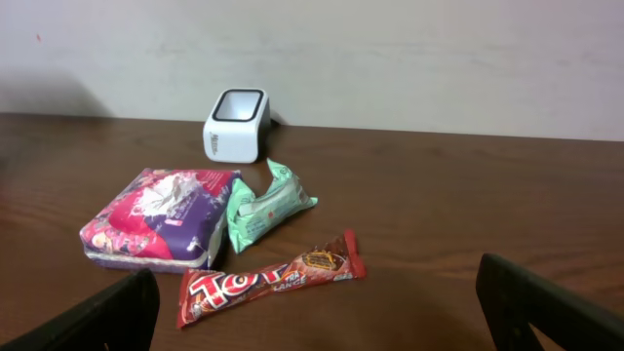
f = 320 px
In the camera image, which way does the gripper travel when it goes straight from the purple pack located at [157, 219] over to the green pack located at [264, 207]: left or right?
right

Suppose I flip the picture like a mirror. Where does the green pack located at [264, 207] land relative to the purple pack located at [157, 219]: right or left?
left

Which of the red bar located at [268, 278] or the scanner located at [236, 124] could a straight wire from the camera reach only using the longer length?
the scanner

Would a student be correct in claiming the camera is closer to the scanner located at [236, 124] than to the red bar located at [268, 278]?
no

